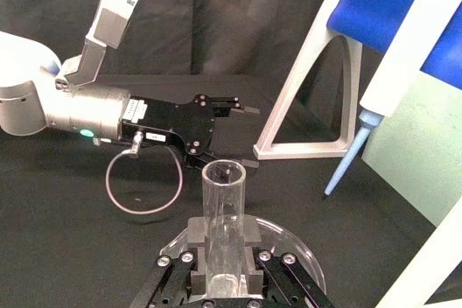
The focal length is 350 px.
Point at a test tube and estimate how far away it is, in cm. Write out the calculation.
Pixel: (223, 176)
Edge pixels: (205, 228), (242, 228)
Size in the image = 242 − 205 = 37 px
Physical size ≈ 1.5 cm
Distance from the camera = focal length × physical size / size in the image = 350 × 1.5 / 37 = 14.2 cm
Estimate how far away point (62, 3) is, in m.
0.69
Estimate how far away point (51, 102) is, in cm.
35.2
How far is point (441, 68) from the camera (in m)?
0.28
